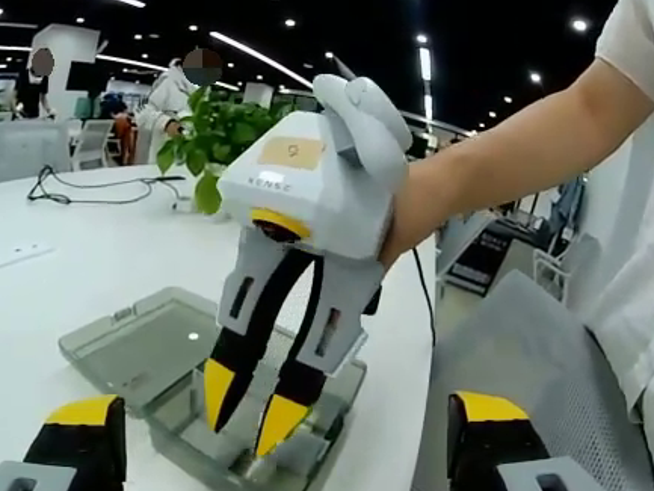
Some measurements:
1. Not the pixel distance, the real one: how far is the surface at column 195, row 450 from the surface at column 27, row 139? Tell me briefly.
About 118.4 centimeters apart.
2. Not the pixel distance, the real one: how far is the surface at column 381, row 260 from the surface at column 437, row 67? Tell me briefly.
About 512.1 centimeters apart.
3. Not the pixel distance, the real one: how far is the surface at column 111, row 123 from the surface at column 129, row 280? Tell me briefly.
About 292.7 centimeters apart.
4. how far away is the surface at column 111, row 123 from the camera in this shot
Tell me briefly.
Somewhere near 236.0 centimeters.
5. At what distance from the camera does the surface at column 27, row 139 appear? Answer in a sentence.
I'd say 68.0 centimeters.
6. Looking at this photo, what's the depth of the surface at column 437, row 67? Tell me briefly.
Close to 414.7 centimeters.
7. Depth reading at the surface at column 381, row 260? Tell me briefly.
17.6 centimeters, roughly.
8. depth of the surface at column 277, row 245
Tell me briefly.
Somewhere near 17.9 centimeters.
